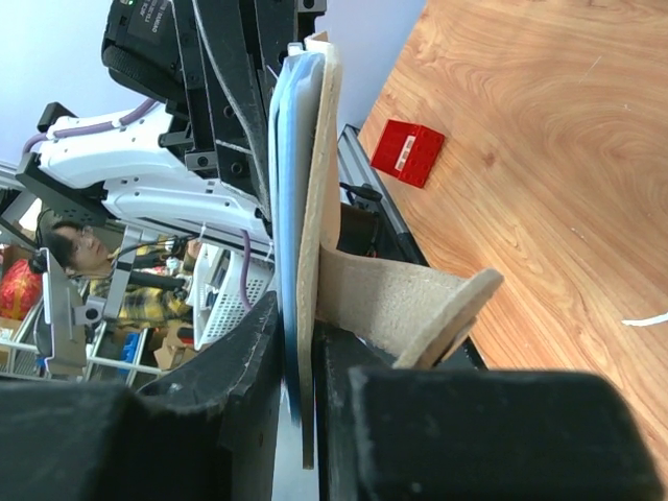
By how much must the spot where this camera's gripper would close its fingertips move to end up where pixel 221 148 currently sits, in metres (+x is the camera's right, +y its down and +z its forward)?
(-0.049, -0.072, 0.089)

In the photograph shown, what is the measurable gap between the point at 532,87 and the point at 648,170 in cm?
14.9

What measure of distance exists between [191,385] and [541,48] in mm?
431

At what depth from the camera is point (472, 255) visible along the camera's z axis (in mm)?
402

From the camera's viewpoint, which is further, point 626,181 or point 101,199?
point 101,199

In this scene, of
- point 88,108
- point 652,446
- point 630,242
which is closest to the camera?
point 652,446

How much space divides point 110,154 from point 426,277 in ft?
1.32

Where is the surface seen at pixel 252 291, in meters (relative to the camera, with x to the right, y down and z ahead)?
(-0.179, 0.090, 0.971)

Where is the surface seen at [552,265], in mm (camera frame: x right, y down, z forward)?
(154, 11, 320)

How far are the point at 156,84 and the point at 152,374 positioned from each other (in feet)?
14.21

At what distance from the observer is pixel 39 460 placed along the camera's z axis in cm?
2.9

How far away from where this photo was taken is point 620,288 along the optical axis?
27.1cm

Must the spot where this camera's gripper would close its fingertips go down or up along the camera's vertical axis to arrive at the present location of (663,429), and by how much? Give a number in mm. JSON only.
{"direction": "down", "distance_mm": 73}

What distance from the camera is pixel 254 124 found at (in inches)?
7.86

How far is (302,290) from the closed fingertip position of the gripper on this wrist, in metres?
0.05

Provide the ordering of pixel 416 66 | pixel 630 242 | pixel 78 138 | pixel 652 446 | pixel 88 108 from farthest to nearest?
pixel 88 108
pixel 416 66
pixel 78 138
pixel 630 242
pixel 652 446

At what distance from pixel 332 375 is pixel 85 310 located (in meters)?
0.93

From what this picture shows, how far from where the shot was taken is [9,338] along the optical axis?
395.3cm

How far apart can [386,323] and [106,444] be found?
77 millimetres

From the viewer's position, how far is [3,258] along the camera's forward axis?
4.15m

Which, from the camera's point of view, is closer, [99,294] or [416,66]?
[416,66]

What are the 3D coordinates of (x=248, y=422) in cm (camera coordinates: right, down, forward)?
(-1.4, 2.8, 7.3)

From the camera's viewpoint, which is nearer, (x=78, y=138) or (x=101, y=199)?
(x=78, y=138)

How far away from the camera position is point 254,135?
0.649ft

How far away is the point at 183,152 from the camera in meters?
0.38

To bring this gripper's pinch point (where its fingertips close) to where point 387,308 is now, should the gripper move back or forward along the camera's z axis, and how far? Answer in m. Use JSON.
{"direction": "back", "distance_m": 0.045}

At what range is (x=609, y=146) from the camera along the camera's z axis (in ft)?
1.00
